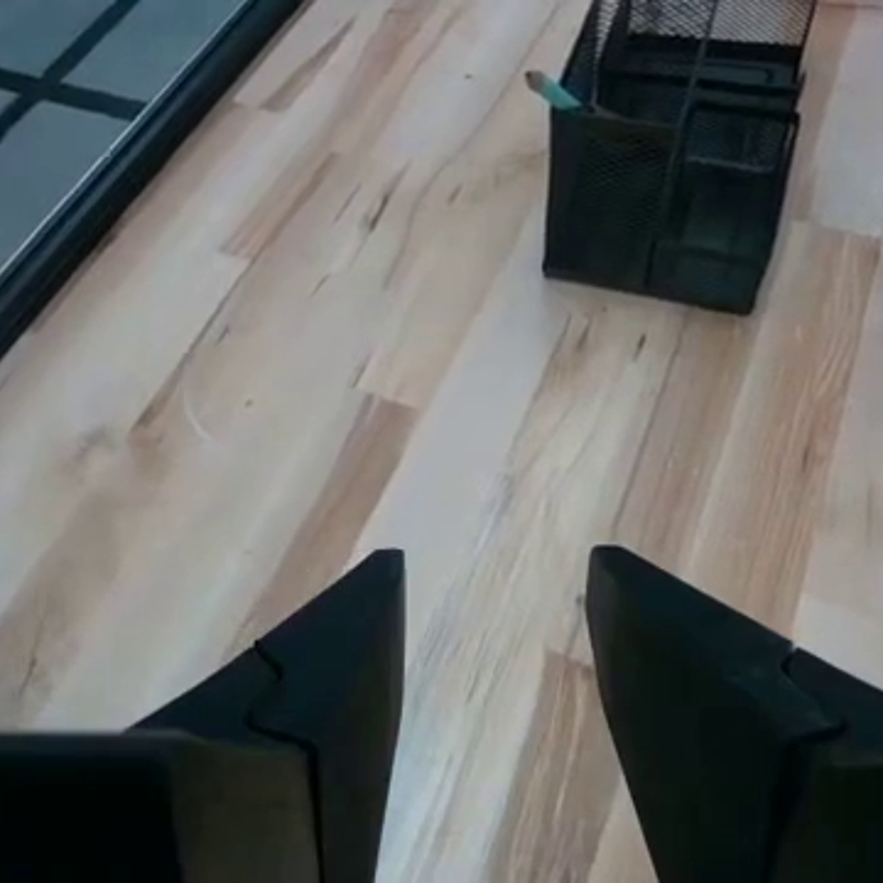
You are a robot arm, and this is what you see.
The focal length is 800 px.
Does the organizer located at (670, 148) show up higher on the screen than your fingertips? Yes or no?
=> yes
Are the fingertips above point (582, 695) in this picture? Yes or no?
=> yes
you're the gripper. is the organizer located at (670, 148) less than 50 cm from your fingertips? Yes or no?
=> yes
